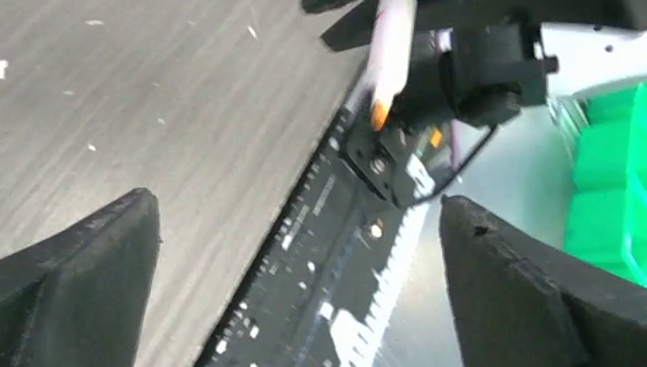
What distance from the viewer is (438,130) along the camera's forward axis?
58.0cm

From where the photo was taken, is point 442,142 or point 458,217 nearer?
point 458,217

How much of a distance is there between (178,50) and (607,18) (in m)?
0.273

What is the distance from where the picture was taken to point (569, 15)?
18.6 centimetres

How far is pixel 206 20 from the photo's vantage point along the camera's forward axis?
0.398 m

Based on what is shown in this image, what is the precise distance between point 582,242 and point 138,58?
0.601 metres

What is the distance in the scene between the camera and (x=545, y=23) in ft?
0.641

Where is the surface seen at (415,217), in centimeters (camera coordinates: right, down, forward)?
(8.3, 3.0, 53.1)

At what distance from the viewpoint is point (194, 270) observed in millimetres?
362

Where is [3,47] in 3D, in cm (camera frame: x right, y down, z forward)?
(-16.9, -7.1, 29.6)

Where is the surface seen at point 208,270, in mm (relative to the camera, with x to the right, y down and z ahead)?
(-72, 54, 369)

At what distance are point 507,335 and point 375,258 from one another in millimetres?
381

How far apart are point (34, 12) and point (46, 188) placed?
98 mm

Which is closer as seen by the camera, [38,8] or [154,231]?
[154,231]

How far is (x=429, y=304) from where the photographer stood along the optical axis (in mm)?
526

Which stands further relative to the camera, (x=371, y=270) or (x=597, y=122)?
(x=597, y=122)

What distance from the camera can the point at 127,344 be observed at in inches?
4.97

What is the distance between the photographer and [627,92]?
0.841m

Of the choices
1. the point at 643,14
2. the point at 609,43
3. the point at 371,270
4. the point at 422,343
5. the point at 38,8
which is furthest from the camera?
the point at 422,343

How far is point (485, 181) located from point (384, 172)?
0.184 m

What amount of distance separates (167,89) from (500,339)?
0.998 feet

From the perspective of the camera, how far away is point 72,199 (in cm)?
31.3

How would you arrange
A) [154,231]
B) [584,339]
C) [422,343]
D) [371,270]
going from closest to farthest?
1. [584,339]
2. [154,231]
3. [371,270]
4. [422,343]
